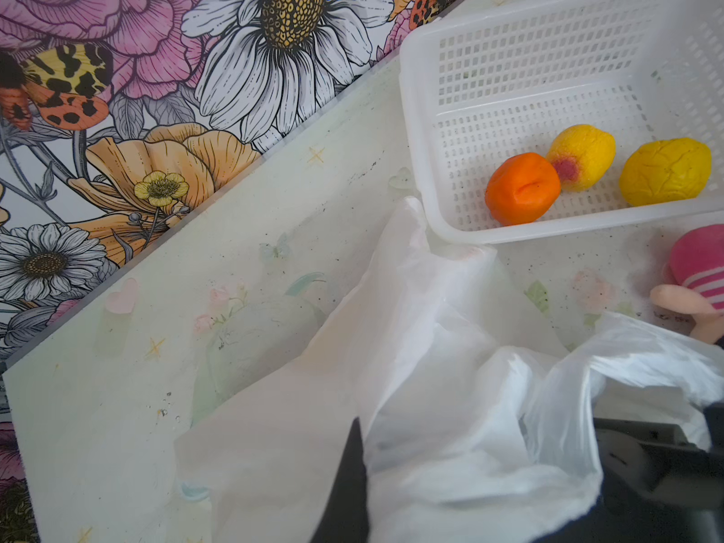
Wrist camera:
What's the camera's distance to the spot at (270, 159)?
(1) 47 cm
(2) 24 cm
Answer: (1) 47 cm
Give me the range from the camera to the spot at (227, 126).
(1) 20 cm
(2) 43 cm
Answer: (2) 43 cm
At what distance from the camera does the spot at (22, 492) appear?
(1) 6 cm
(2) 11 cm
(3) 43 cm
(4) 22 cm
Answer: (3) 43 cm
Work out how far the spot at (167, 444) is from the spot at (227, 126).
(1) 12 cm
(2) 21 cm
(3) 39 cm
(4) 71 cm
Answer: (3) 39 cm
